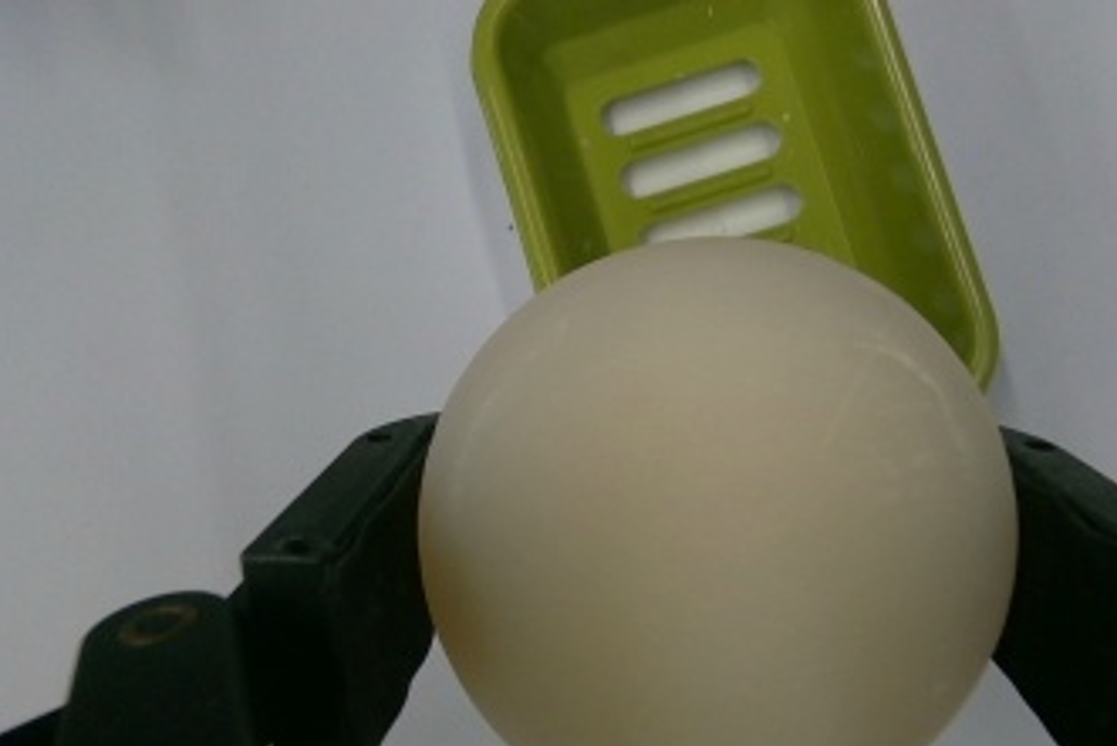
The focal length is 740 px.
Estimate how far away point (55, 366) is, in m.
0.211
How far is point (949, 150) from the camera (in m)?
0.194
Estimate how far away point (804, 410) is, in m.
0.070
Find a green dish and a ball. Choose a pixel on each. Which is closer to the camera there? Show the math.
Green dish: pixel (696, 116), depth ~ 18.9 cm
Ball: pixel (720, 508), depth ~ 7.1 cm
Compare the depths: 7.1 < 18.9
Closer to the camera: ball
